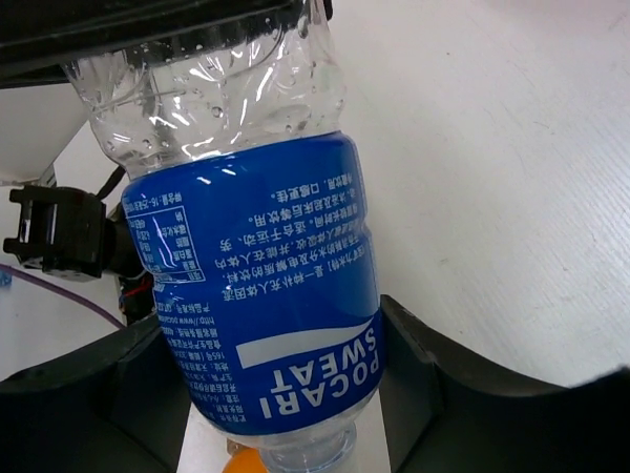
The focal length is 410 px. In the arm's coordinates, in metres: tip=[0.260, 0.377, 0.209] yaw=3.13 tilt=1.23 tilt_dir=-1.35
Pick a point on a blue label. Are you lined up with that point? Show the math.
Blue label: pixel (266, 305)
Spot straight below the gripper: (289, 304)
Error right in the image ~ 0.028 m (measured parallel to the ground, though from here the point appears left of the landing spot)
Error up in the image ~ -0.010 m
Image right, in the arm's axes = (cos(yaw), sin(yaw)) = (cos(3.13), sin(3.13)) = (-1.000, 0.012)
Image up, in the arm's axes = (-sin(yaw), cos(yaw)) = (-0.012, -1.000)
Move = error right * image right + error up * image up = 0.028 * (-1.000, 0.012) + (-0.010) * (-0.012, -1.000) = (-0.028, 0.010) m
Target = tip + move = (0.260, 0.377) + (-0.028, 0.010) = (0.232, 0.387) m
Length of the move = sqrt((-0.028)**2 + 0.010**2) = 0.030 m
Lined up (within 0.02 m)? 0.030 >= 0.02, so no
